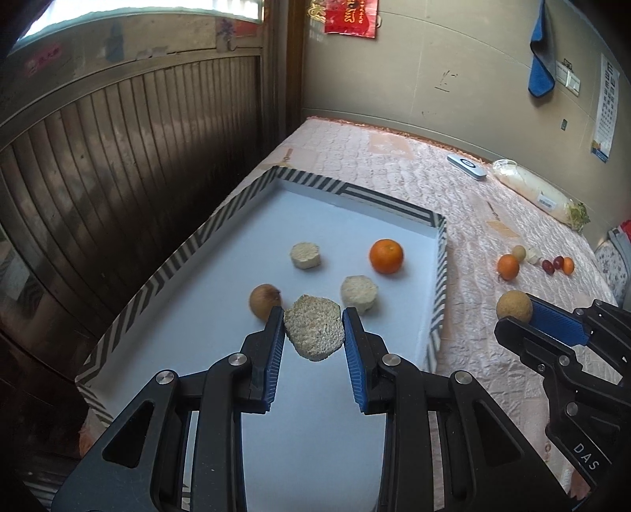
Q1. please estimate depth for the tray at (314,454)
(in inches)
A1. 4.9 in

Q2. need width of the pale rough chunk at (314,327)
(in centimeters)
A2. 2.5 cm

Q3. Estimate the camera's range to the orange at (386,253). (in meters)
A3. 0.215 m

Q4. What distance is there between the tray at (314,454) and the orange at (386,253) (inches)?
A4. 7.0 in

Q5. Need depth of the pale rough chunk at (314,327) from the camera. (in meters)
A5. 0.106 m

